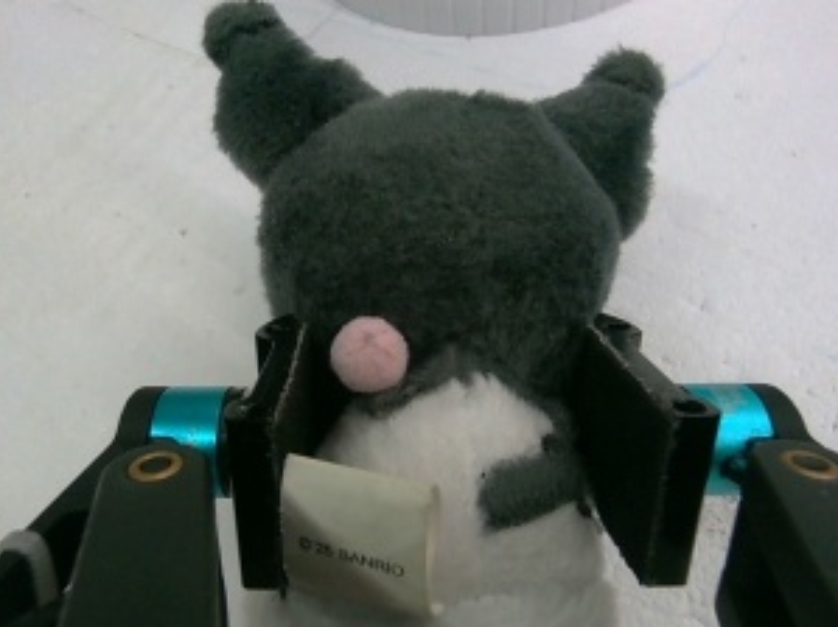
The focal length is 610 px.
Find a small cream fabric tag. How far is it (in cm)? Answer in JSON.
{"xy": [362, 536], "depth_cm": 6.9}
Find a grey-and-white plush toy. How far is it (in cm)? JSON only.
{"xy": [444, 281], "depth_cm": 7.2}
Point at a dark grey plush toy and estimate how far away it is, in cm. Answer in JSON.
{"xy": [444, 239], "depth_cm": 7.1}
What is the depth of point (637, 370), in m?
0.078
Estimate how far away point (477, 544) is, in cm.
7.1
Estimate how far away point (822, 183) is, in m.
0.161
